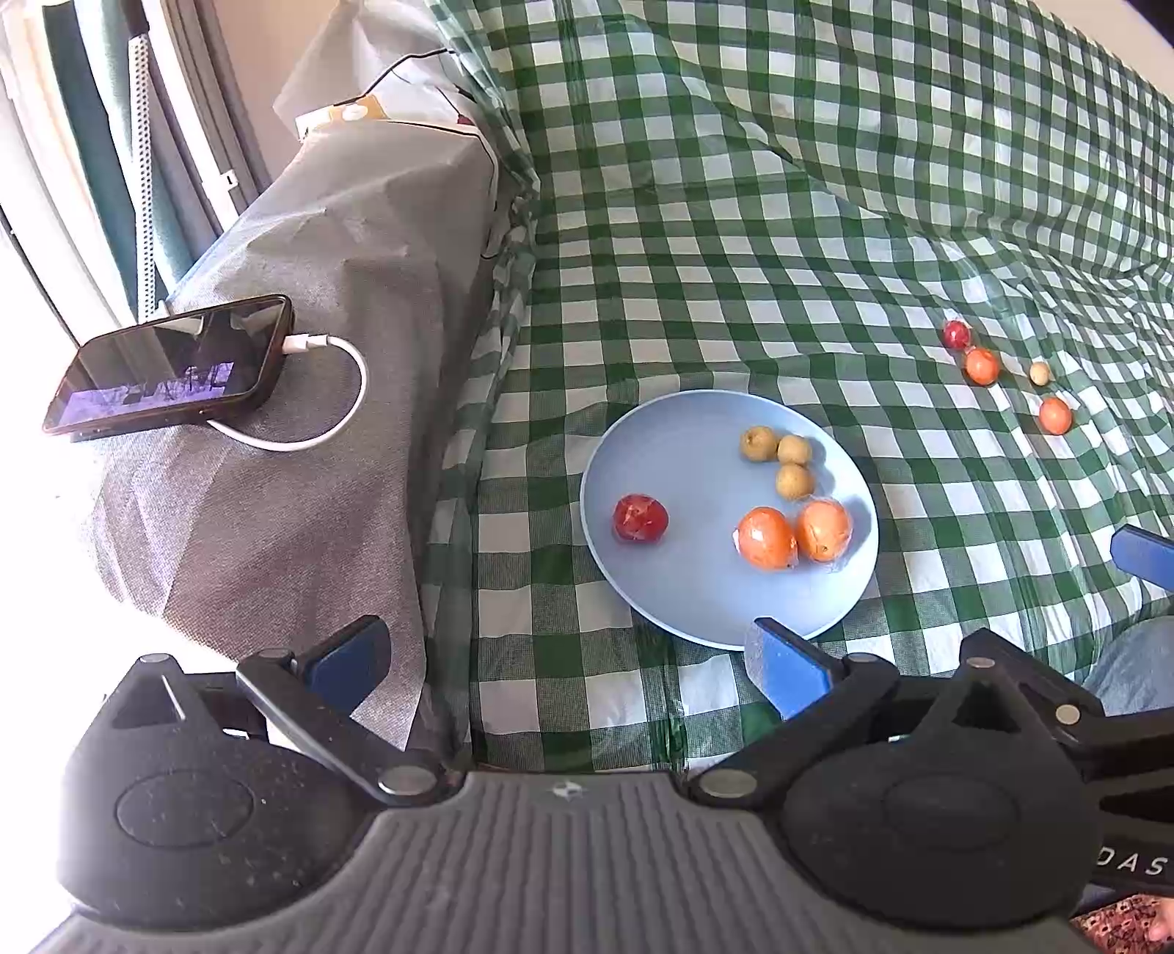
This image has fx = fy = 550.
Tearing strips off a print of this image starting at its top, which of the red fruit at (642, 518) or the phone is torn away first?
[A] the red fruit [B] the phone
B
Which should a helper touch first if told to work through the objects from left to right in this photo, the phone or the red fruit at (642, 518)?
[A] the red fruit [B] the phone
B
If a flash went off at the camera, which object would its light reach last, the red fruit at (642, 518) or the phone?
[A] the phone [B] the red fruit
B
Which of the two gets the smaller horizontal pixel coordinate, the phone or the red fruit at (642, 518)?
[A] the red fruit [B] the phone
B
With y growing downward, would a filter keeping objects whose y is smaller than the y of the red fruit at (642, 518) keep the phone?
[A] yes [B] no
A
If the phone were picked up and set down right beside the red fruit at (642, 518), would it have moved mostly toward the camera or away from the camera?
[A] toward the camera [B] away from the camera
B
